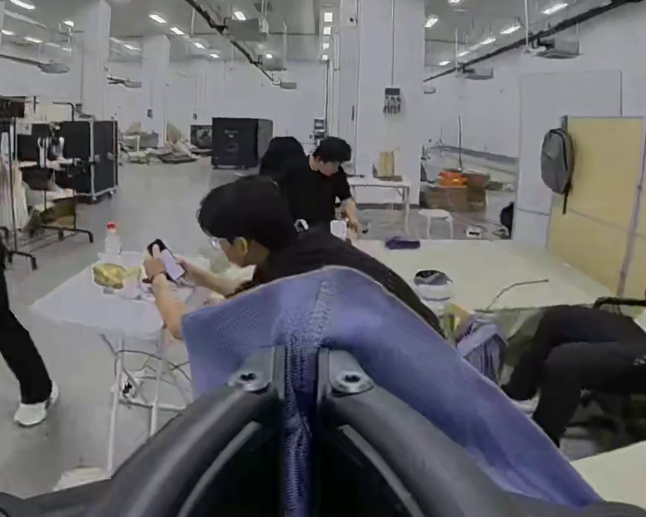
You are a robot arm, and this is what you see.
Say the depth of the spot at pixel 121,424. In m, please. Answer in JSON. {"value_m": 1.71}
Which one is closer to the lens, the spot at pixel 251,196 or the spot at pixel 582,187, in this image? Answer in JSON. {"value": "spot at pixel 251,196"}
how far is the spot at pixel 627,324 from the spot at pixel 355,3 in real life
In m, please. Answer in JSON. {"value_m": 6.11}
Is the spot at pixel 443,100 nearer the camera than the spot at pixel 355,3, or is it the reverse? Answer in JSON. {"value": "spot at pixel 355,3"}
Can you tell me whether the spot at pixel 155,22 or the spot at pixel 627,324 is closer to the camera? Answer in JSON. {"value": "spot at pixel 627,324"}
